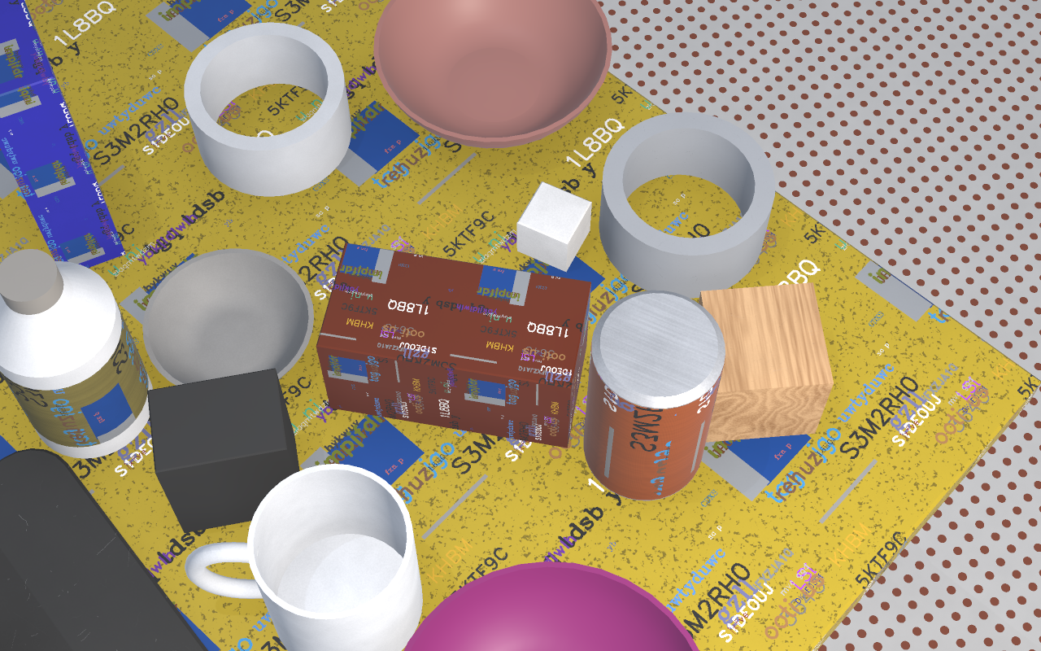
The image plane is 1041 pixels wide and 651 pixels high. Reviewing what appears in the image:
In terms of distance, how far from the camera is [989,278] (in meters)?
2.038

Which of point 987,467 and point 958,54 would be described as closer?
point 987,467

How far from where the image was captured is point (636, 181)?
97.6 cm

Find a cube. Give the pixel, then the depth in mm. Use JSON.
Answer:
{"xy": [554, 226], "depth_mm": 932}

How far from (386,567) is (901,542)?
0.278 meters

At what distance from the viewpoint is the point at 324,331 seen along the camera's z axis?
2.791ft

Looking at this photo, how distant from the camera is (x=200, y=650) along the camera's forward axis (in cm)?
83.3

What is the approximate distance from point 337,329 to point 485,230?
0.152 m

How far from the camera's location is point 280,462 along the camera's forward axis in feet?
2.699

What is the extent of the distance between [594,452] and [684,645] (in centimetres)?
11.7

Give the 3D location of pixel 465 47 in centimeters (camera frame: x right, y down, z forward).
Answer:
(-3.5, -17.7, 103.1)

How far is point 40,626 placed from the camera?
0.840 meters

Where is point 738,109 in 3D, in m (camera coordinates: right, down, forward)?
(0.292, -0.289, 2.166)

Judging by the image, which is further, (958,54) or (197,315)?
(958,54)

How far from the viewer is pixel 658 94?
85.75 inches

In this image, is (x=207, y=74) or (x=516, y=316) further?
(x=207, y=74)

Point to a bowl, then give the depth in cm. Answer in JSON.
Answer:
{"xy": [492, 65], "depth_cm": 102.5}

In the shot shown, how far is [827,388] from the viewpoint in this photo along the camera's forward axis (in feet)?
2.806

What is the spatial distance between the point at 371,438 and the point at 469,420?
0.189ft
